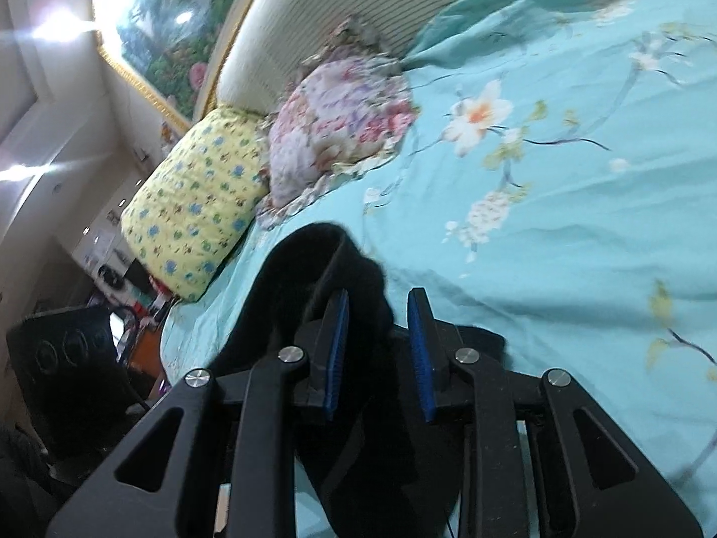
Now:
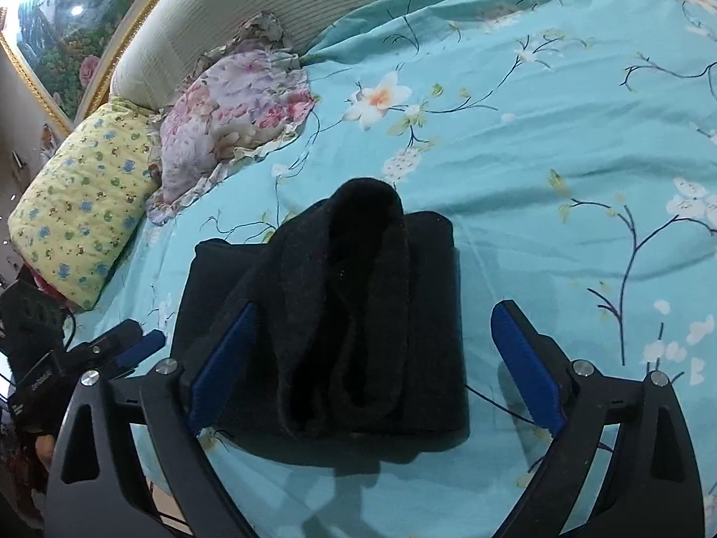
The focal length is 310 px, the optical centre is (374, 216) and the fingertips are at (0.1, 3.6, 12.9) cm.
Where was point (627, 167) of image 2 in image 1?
out of view
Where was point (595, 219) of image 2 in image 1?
[689, 379]
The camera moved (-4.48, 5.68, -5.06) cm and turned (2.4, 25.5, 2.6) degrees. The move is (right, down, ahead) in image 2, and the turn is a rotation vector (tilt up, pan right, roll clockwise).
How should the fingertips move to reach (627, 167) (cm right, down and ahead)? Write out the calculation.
In image 1: out of view, so can't triangulate
Depth by eye ≈ 14.8 cm
Right of the camera ≈ 16.4 cm
Down from the camera ≈ -3.2 cm
Offset = (right, down, depth) − fingertips = (16.4, -3.2, 14.8) − (0.1, 3.6, 12.9) = (16.3, -6.8, 1.9) cm
Would closing now pinch that exact spot? no
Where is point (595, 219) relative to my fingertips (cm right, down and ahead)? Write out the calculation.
In image 1: (689, 379)
Lens distortion: too large to triangulate
Depth by eye ≈ 14.7 cm
Right of the camera ≈ 12.9 cm
Down from the camera ≈ 0.1 cm
Offset = (right, down, depth) − fingertips = (12.9, 0.1, 14.7) − (0.1, 3.6, 12.9) = (12.8, -3.5, 1.8) cm
Would closing now pinch that exact spot? no
